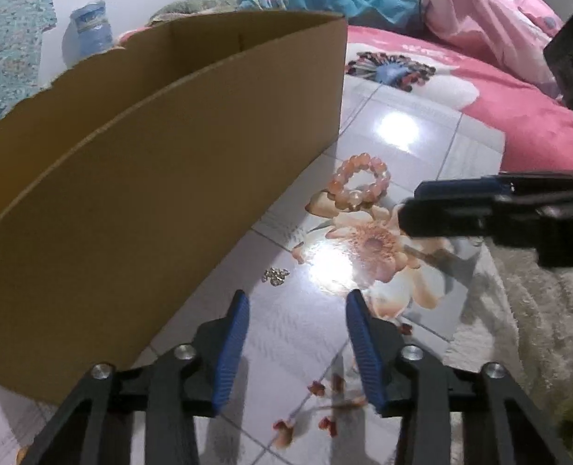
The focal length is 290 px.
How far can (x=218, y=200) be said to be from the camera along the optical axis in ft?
0.471

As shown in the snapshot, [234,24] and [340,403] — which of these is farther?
[234,24]

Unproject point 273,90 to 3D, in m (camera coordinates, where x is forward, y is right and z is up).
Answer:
(0.138, -0.007, 0.075)

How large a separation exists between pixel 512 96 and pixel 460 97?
0.131m

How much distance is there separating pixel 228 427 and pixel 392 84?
0.381 meters

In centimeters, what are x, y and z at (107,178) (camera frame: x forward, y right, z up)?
(8.1, -6.0, 1.8)

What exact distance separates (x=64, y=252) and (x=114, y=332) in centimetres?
5.4

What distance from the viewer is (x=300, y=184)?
0.216 m

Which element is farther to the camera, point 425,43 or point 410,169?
point 425,43

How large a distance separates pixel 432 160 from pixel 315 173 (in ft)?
0.356

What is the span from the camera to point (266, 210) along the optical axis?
19.9cm

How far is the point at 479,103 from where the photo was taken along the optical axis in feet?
0.876

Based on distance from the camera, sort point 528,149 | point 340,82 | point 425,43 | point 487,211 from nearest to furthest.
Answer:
point 487,211 < point 340,82 < point 528,149 < point 425,43

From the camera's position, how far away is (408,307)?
0.149 m

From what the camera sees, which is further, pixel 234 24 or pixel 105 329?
pixel 234 24

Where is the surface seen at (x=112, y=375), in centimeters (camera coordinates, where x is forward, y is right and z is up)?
(6.3, -5.0, -4.1)

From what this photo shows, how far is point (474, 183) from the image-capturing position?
134 millimetres

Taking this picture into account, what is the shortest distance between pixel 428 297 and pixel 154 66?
349 millimetres

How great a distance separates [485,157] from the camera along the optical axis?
215 mm

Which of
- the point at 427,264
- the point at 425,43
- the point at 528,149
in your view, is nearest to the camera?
the point at 427,264

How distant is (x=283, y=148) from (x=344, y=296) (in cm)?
10.0

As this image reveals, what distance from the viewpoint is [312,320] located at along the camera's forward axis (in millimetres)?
149

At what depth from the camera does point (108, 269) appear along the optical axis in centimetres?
9.6
